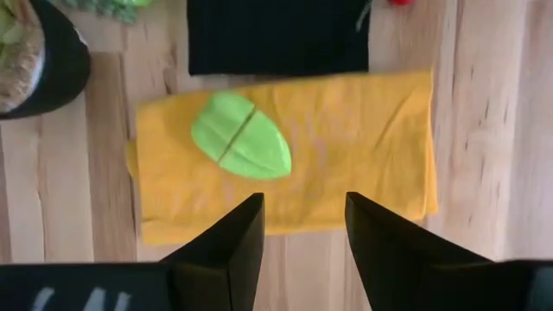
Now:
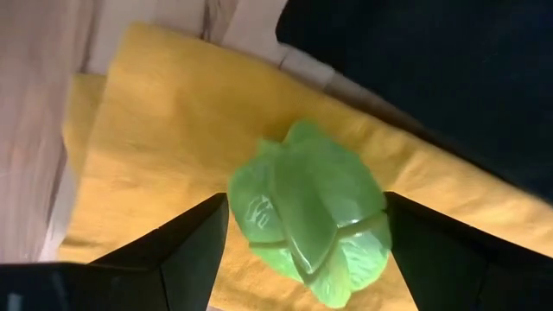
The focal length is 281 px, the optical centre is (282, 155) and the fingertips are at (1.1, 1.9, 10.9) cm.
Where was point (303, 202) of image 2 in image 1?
[221, 122]
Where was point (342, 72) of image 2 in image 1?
[229, 74]
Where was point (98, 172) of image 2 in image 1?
[145, 172]
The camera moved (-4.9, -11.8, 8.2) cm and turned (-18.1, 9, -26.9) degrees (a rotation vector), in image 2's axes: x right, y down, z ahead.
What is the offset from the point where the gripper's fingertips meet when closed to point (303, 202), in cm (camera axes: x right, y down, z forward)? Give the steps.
In image 1: (221, 122)
Lens distortion: small
Without the rotation = (221, 122) rotated by (18.1, -9, 26.9) degrees = (213, -16)
Shift in y = -16 − 202 = -218 px
Pixels from centre = -16 − 155 = -171 px
Depth = (focal length × move down − pixels from centre × move ahead) / shift = (281 × (-11.8) − (-171) × 8.2) / (-218) = (-3315.8 − (-1402.2)) / (-218) = -1913.6 / (-218) = 8.8 cm
Right of the camera = (x − centre x) × depth / focal length = (303 − 282) × 8.8 / 281 = 0.7 cm
Down from the camera = (y − centre y) × depth / focal length = (202 − 155) × 8.8 / 281 = 1.5 cm
From the fingertips = (right, down, depth) − fingertips = (0.7, 1.5, 8.8) − (1.1, 1.9, 10.9) = (-0.4, -0.4, -2.1) cm
Would closing now pinch that exact spot? maybe
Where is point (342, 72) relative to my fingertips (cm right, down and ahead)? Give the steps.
In image 1: (229, 74)
Lens distortion: small
Without the rotation = (229, 74) rotated by (18.1, -9, 26.9) degrees = (245, -69)
Shift in y = -69 − 72 = -141 px
Pixels from centre = -69 − 155 = -224 px
Depth = (focal length × move down − pixels from centre × move ahead) / shift = (281 × (-11.8) − (-224) × 8.2) / (-141) = (-3315.8 − (-1836.8)) / (-141) = -1479 / (-141) = 10.5 cm
Right of the camera = (x − centre x) × depth / focal length = (342 − 282) × 10.5 / 281 = 2.2 cm
Down from the camera = (y − centre y) × depth / focal length = (72 − 155) × 10.5 / 281 = -3.1 cm
From the fingertips = (right, down, depth) − fingertips = (2.2, -3.1, 10.5) − (1.1, 1.9, 10.9) = (1.1, -5.0, -0.4) cm
Would closing now pinch that exact spot? no
